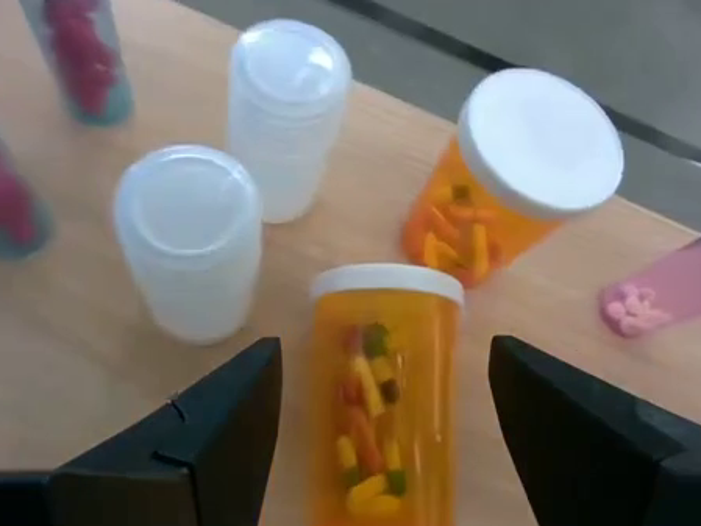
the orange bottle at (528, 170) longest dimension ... 0.072 m
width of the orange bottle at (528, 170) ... 0.038 m
